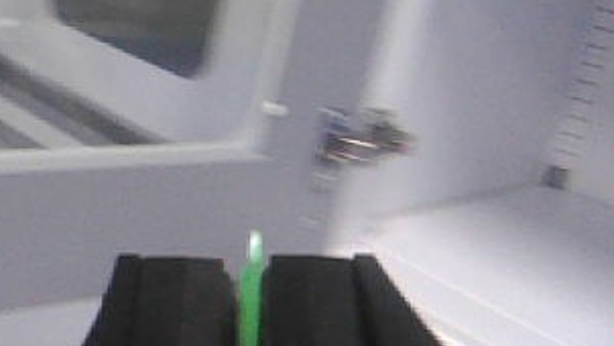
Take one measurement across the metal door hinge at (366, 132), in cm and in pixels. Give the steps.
True size ≈ 3.9 cm
Endpoints: (365, 163), (367, 110)
Size in the image = √((367 - 365)² + (163 - 110)²) = 53 px
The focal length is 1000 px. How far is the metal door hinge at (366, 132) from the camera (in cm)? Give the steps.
Depth = focal length × true size / size in the image = 1000 × 3.9 / 53 = 73.6 cm
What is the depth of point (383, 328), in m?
0.097
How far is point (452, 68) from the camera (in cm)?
87.7
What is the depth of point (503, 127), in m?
0.991
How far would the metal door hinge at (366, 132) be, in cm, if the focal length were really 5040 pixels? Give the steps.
Depth = focal length × true size / size in the image = 5040 × 3.9 / 53 = 370.9 cm
